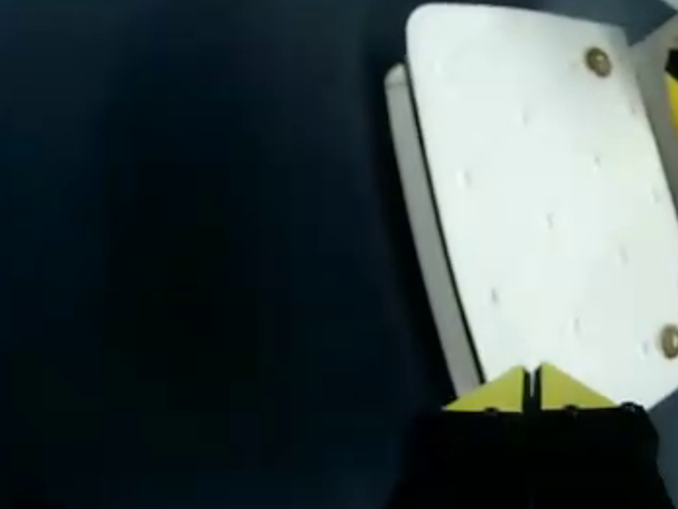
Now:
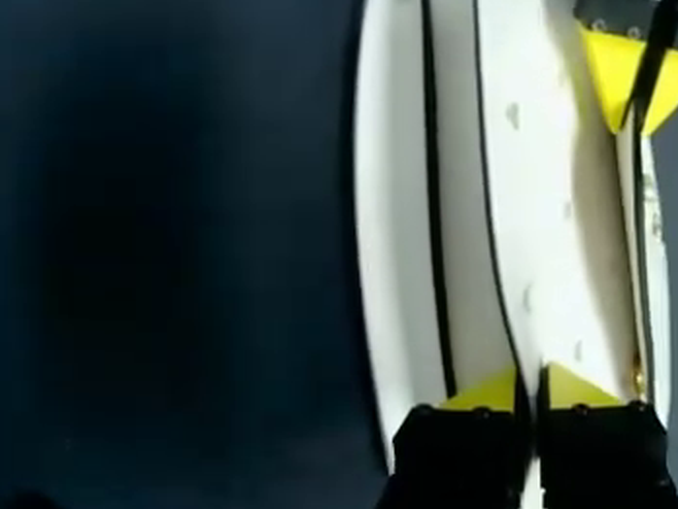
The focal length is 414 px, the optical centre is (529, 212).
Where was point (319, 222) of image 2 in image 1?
[343, 237]
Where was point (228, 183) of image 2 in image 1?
[273, 218]
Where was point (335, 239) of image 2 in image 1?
[357, 248]
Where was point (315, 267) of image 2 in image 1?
[344, 269]
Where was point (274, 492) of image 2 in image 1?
[323, 441]
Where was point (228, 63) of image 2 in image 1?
[258, 130]
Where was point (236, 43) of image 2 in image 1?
[261, 114]
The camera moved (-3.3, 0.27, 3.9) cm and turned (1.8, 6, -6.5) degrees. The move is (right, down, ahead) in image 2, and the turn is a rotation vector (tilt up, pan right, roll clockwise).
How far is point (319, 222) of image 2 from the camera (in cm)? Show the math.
Same point in image 1: (343, 237)
Lens distortion: too large to triangulate
Depth by eye: about 12.3 cm
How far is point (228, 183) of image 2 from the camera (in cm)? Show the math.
Same point in image 1: (273, 218)
Lens distortion: too large to triangulate
Depth by eye: about 10.0 cm
